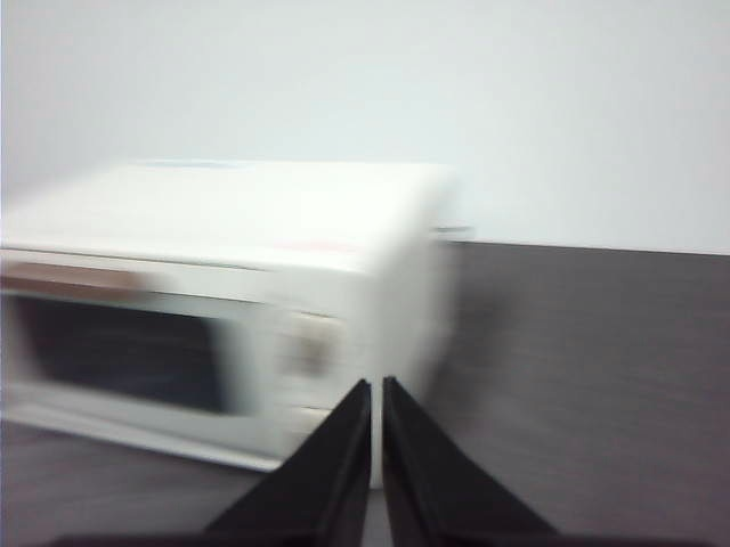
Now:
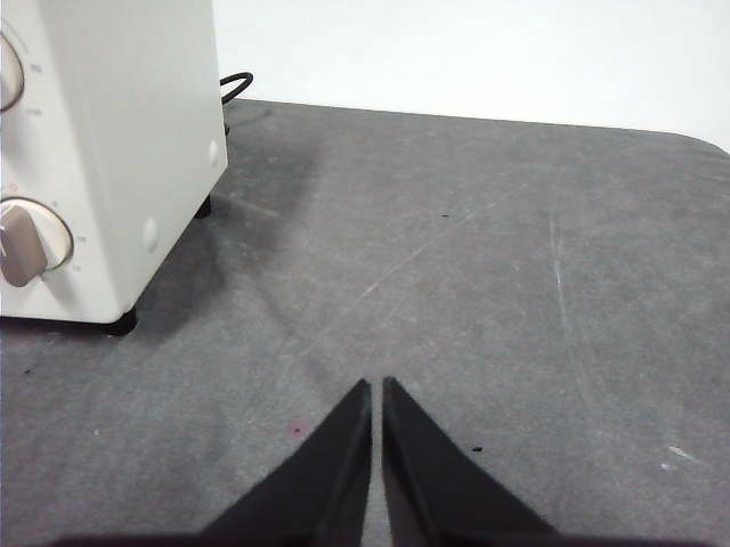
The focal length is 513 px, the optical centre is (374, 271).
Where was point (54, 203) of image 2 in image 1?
hidden
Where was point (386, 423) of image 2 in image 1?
on the gripper
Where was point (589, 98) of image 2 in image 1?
out of view
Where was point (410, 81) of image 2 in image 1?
[601, 223]
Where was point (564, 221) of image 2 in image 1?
out of view
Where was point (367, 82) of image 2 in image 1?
[559, 224]
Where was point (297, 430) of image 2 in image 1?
out of view
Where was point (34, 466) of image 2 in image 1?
out of view
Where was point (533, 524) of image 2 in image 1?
on the gripper
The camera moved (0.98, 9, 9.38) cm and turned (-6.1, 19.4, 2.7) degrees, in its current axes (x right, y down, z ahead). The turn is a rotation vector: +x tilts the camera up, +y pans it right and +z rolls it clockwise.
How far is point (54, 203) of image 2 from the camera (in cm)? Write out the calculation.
Match in image 1: hidden, so can't triangulate
Depth by eye ≈ 22.4 cm
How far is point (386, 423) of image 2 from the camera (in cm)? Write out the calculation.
Match in image 1: it moves with the camera, so can't triangulate
Depth by eye ≈ 10.4 cm
